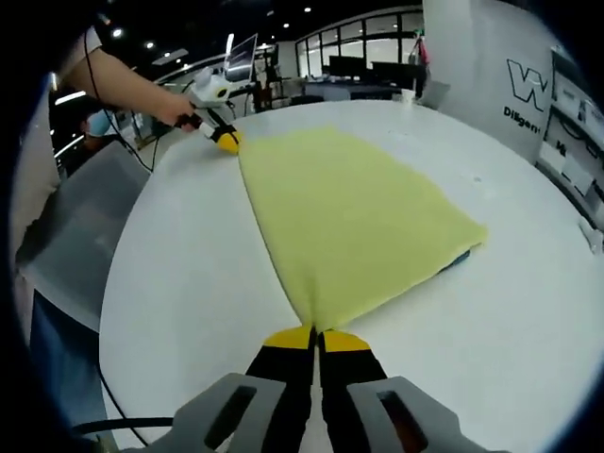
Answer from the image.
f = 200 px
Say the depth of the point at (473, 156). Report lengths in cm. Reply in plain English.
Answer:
In this image, the depth of the point at (473, 156) is roughly 32 cm.
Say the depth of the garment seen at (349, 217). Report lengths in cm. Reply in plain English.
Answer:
In this image, the depth of the garment seen at (349, 217) is roughly 19 cm.
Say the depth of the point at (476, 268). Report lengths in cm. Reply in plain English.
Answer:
In this image, the depth of the point at (476, 268) is roughly 14 cm.
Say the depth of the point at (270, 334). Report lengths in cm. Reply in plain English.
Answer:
In this image, the depth of the point at (270, 334) is roughly 12 cm.
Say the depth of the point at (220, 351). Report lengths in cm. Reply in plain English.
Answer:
In this image, the depth of the point at (220, 351) is roughly 11 cm.
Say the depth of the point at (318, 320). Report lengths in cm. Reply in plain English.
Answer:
In this image, the depth of the point at (318, 320) is roughly 12 cm.
